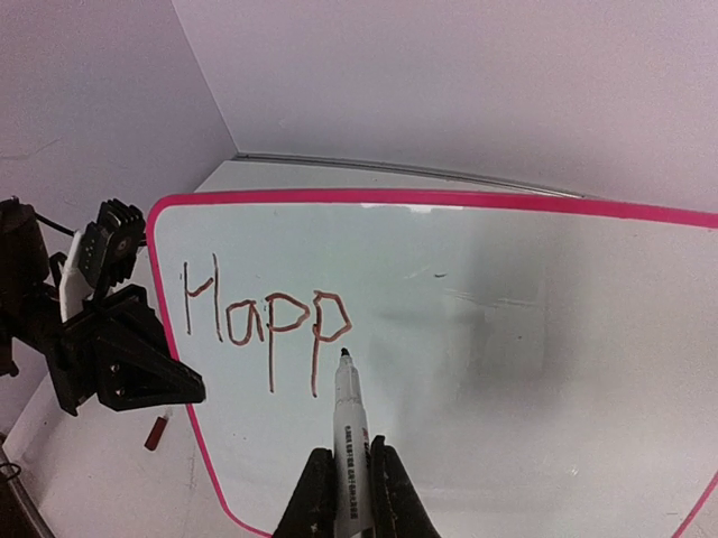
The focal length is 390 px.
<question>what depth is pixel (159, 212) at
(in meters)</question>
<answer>roughly 0.198 m</answer>
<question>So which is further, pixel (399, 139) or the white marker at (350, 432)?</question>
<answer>pixel (399, 139)</answer>
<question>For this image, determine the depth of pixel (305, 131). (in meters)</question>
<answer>roughly 0.704 m</answer>
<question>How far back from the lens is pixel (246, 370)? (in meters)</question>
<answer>roughly 0.211 m</answer>
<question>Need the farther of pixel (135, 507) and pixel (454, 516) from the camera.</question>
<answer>pixel (135, 507)</answer>
